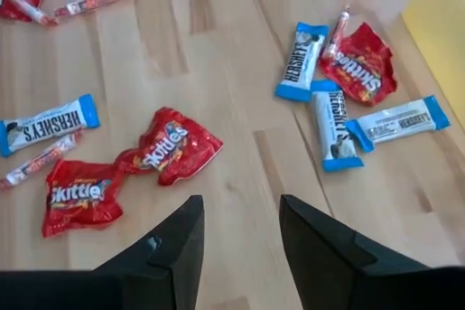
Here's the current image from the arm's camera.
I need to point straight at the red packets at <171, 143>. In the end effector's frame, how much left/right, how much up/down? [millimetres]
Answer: Move 54 millimetres to the left and 22 millimetres down.
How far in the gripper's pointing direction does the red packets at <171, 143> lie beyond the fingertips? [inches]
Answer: 6.1 inches from the fingertips.
